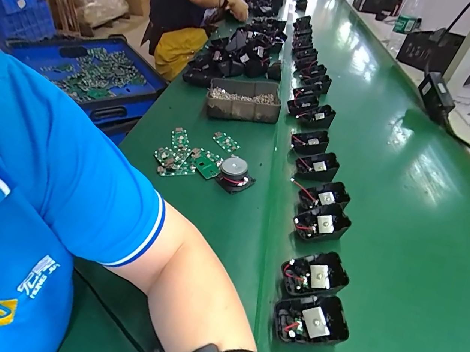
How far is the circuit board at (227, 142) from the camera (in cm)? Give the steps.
Edge pixels: (214, 132), (236, 150)
Actual span ≈ 5.6 cm
Apparent span = sqrt((236 - 214)^2 + (150 - 132)^2) = 28 px
Focal length ≈ 270 px
Depth = focal length * actual span / apparent span = 270 * 5.6 / 28 = 54.0 cm
